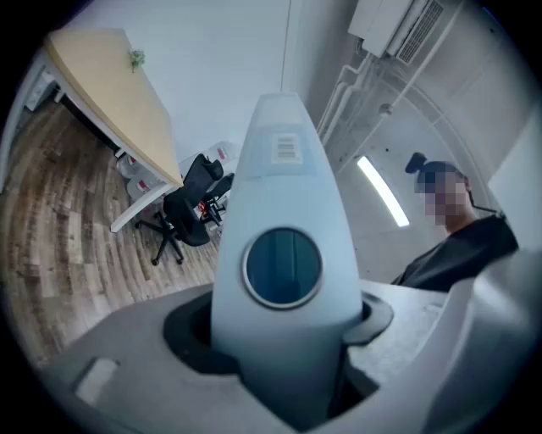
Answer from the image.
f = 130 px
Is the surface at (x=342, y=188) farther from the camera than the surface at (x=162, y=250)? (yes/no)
yes

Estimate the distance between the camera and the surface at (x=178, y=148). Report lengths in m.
1.43m

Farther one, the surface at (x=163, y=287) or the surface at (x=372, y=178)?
the surface at (x=372, y=178)

